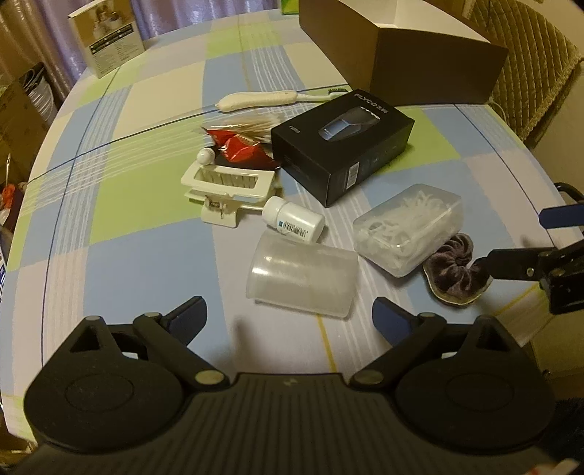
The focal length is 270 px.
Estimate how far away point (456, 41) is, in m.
0.230
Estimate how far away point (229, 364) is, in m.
0.184
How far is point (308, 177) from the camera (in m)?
0.239
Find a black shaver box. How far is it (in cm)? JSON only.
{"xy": [341, 140], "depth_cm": 22.9}
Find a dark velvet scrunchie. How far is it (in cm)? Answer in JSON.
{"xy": [459, 281], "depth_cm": 17.2}
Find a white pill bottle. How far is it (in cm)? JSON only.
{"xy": [292, 220], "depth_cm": 21.3}
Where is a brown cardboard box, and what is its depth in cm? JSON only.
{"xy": [406, 52], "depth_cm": 24.6}
